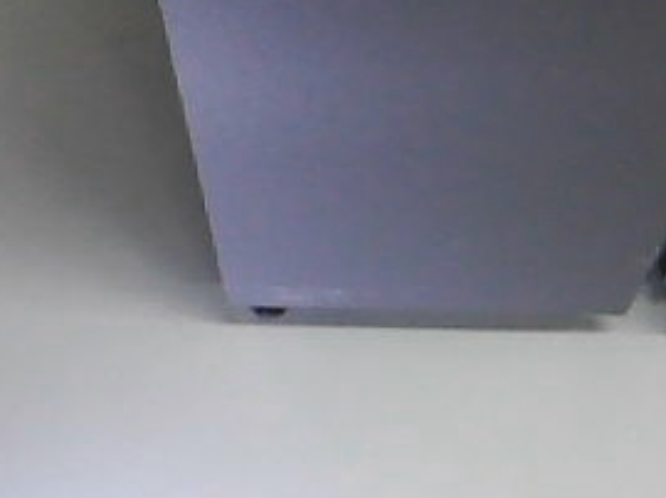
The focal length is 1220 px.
Quick one: depth of the spot at 191,363? Reply in plain English. Answer: In camera coordinates, the spot at 191,363 has a depth of 43.8 inches.
120 inches: is the spot at 55,156 farther than that from the camera? Return a boolean. Answer: false
What's the depth of the spot at 6,319 in this frame? Reply in plain English. Answer: The spot at 6,319 sits 45.2 inches from the camera.
Quick check: how far is the spot at 6,319 from the spot at 575,94? Reply in plain English. Answer: A straight line from the spot at 6,319 to the spot at 575,94 would be 23.8 inches long.
